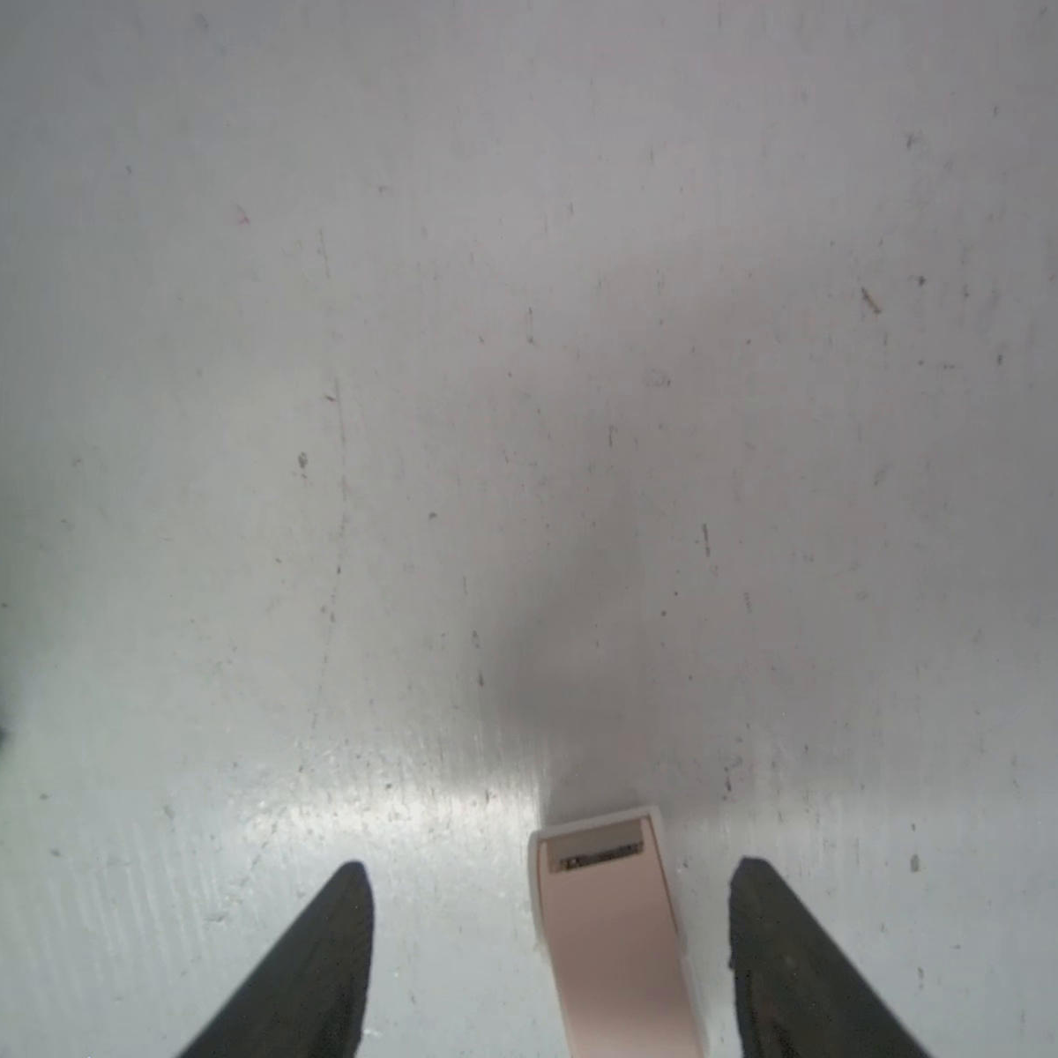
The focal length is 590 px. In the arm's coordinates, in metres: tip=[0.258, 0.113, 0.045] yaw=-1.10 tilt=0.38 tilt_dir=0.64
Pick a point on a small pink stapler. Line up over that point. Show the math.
Small pink stapler: pixel (614, 935)
Going straight down, the gripper lands at: (550, 792)
Offset right in the picture ≈ 0.012 m
Offset up in the picture ≈ -0.018 m
Picture right, in the arm's axes = (cos(yaw), sin(yaw)) = (cos(-1.10), sin(-1.10)) = (0.454, -0.891)
Picture up, in the arm's axes = (-sin(yaw), cos(yaw)) = (0.891, 0.454)
Move = offset right × picture right + offset up × picture up = 0.012 × (0.454, -0.891) + (-0.018) × (0.891, 0.454) = (-0.011, -0.019) m
New position = tip + move = (0.258, 0.113) + (-0.011, -0.019) = (0.247, 0.094) m
Length of the move = √((-0.011)² + (-0.019)²) = 0.022 m
Lined up before moving (within 0.02 m)? 0.022 ≥ 0.02, so no
